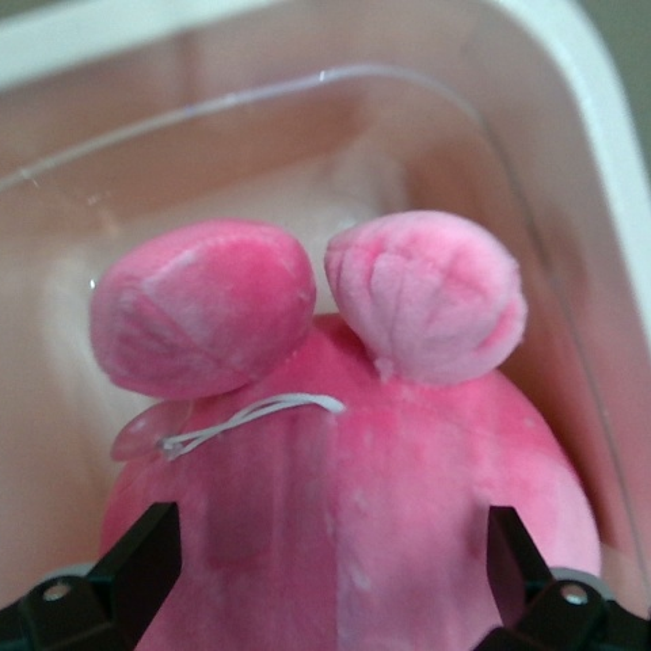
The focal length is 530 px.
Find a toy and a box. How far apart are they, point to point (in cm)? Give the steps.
Toy: at (332, 450), depth ≈ 16.4 cm
Box: at (103, 125), depth ≈ 15.1 cm
Difference across the image ≈ 11.7 cm
Depth difference = 16.4 − 15.1 = 1.3 cm
Straight-line distance = √(difference across the image² + depth difference²) = √(11.7² + 1.3²) = 11.8 cm
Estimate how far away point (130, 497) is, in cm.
17.2
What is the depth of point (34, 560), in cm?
19.5
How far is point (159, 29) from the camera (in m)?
0.120
